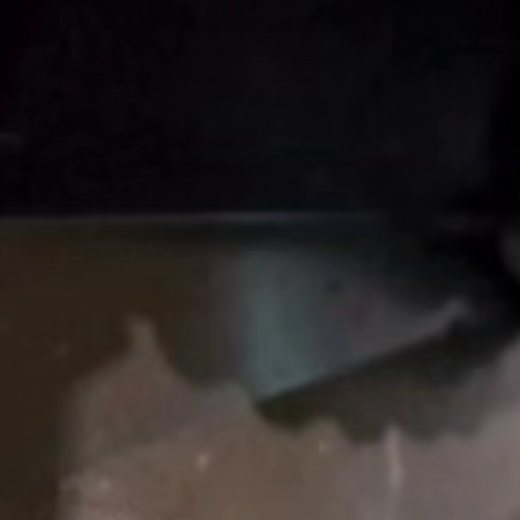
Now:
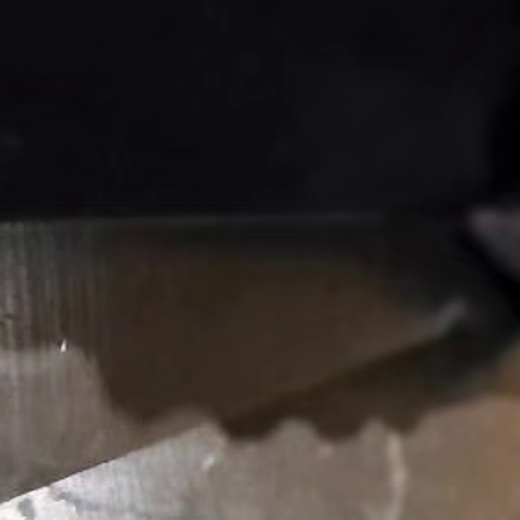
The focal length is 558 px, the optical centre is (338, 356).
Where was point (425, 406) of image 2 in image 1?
moved
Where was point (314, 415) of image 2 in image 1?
moved
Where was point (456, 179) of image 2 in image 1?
on the gripper
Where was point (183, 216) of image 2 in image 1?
on the gripper
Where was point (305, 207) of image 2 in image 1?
on the gripper
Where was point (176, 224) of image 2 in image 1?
on the gripper
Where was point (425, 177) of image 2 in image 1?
on the gripper
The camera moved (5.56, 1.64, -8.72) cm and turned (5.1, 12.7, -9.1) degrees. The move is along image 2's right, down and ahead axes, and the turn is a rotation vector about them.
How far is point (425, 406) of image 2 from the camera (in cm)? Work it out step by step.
Same point in image 1: it moved, so can't triangulate
Depth by eye ≈ 7.7 cm
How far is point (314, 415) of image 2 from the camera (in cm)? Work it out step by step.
Same point in image 1: it moved, so can't triangulate
Depth by eye ≈ 6.6 cm
